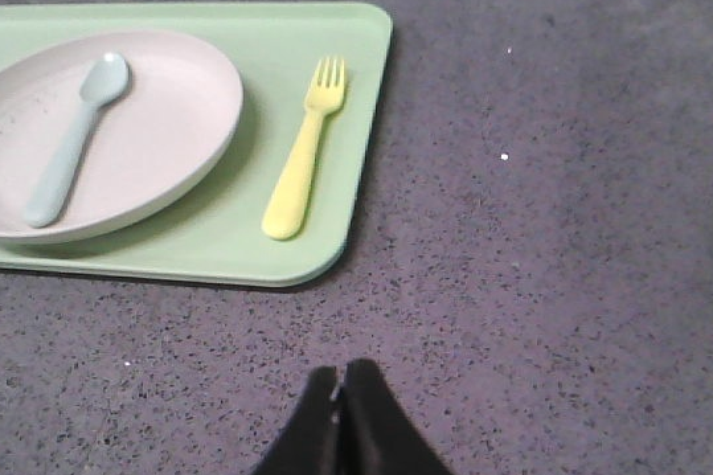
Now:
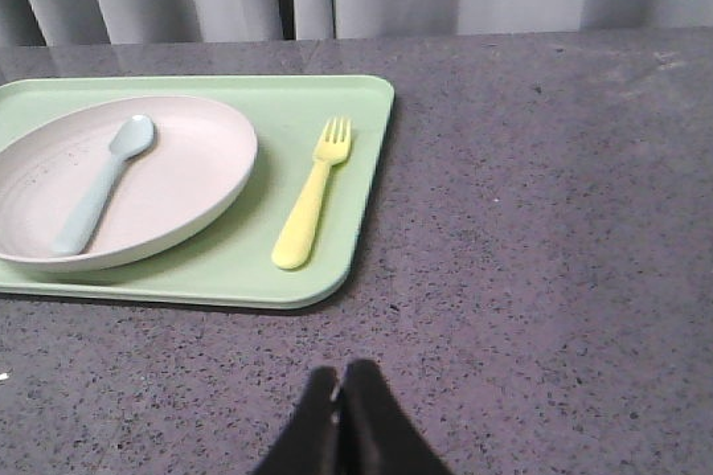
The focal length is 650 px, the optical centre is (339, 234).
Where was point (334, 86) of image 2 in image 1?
[325, 17]
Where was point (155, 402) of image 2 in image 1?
[142, 392]
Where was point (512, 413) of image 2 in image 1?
[520, 405]
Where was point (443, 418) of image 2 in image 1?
[447, 411]
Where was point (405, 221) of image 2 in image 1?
[405, 181]
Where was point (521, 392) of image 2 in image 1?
[530, 381]
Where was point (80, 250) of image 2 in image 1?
[54, 217]
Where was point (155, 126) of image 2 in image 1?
[129, 66]
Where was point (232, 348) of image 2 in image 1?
[222, 330]
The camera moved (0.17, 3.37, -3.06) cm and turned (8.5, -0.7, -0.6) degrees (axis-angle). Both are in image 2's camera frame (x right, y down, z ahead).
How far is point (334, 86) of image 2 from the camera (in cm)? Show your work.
Same point in image 1: (325, 17)
Lens distortion: small
Corrected for the turn = (325, 17) rotated by (-8.5, 0.7, 0.6) degrees = (335, 120)
Disparity in y = 120 - 86 = 34 px
Pixels from centre = 120 - 234 = -114 px
Depth = (focal length * move down - pixels from centre * move ahead) / disparity = (650 * 3.37 - (-114) * (-3.06)) / 34 = (2190.5 - 348.84) / 34 = 1841.66 / 34 = 54.2 cm
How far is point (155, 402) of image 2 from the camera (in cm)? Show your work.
Same point in image 1: (142, 392)
Lens distortion: small
Corrected for the turn = (142, 392) rotated by (-8.5, 0.7, 0.6) degrees = (139, 496)
Disparity in y = 496 - 402 = 94 px
Pixels from centre = 496 - 234 = 262 px
Depth = (focal length * move down - pixels from centre * move ahead) / disparity = (650 * 3.37 - 262 * (-3.06)) / 94 = (2190.5 - (-801.72)) / 94 = 2992.22 / 94 = 31.8 cm
